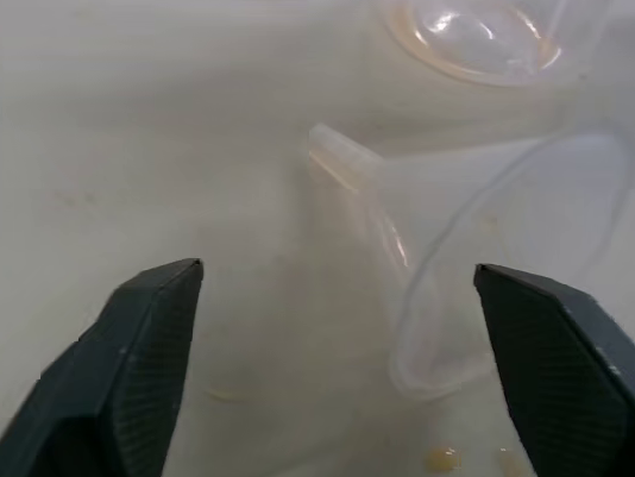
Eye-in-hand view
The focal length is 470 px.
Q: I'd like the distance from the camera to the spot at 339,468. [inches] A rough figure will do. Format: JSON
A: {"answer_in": 4}
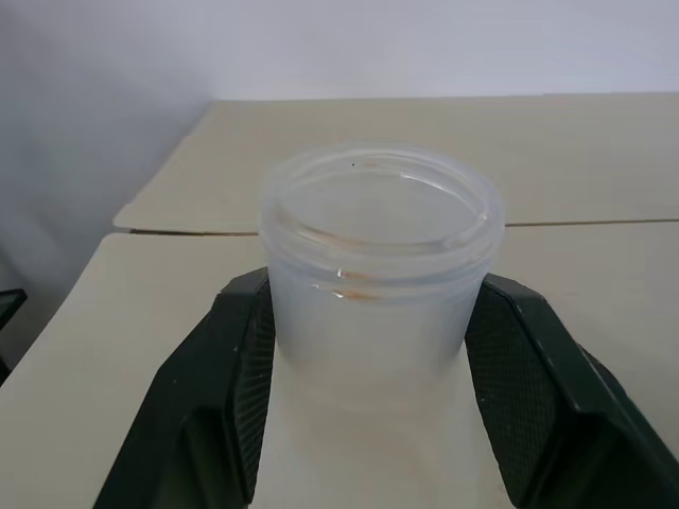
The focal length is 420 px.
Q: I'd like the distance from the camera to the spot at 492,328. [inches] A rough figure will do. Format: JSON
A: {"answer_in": 3}
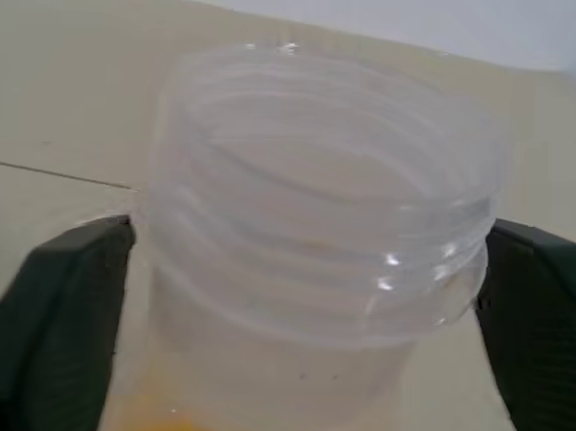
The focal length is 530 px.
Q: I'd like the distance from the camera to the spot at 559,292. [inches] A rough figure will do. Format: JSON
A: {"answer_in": 3}
